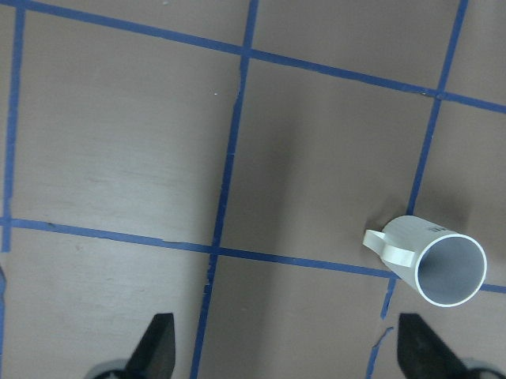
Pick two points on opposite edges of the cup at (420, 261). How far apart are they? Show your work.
Actual size ≈ 7.4 cm
Endpoints: (405, 280), (448, 229)
Size in the image = √((448 − 405)² + (280 − 229)²) = 67 px
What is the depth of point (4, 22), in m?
0.39
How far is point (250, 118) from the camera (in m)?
0.43
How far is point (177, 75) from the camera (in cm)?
41.6
